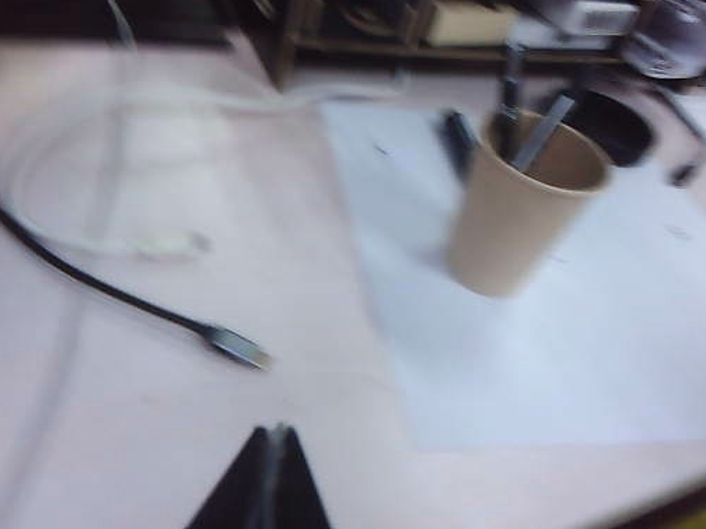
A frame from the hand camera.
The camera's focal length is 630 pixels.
### How far in the gripper's pointing direction does the thick black marker located at <457, 136> lie beyond the fingertips, in centimeters?
approx. 39.8 cm

### For alignment with the plain paper cup located at <524, 207>, what lateral step should the arm take, in centimeters?
right: 10.4 cm

### How far does the thick black marker located at <457, 136> sit to either side of the jaws, in centimeters?
right: 9.8 cm

### how far is the plain paper cup located at <524, 207> in front of gripper along the direction its pointing
Use centimeters.
approx. 22.5 cm

